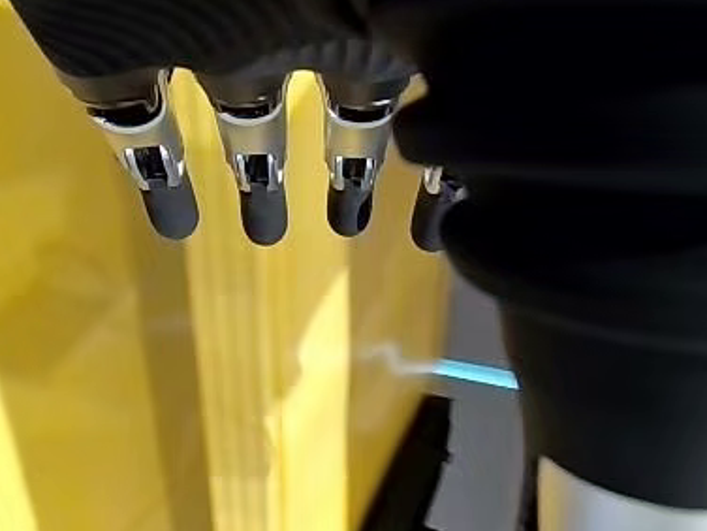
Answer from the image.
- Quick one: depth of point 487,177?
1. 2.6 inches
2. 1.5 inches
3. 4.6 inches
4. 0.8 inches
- 1
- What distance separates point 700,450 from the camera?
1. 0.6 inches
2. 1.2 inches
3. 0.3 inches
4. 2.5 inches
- 4
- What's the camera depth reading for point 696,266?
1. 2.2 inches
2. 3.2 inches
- 1
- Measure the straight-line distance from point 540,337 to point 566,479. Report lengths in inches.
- 0.8 inches
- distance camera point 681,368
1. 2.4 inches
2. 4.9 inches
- 1
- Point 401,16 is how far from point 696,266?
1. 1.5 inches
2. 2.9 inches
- 1
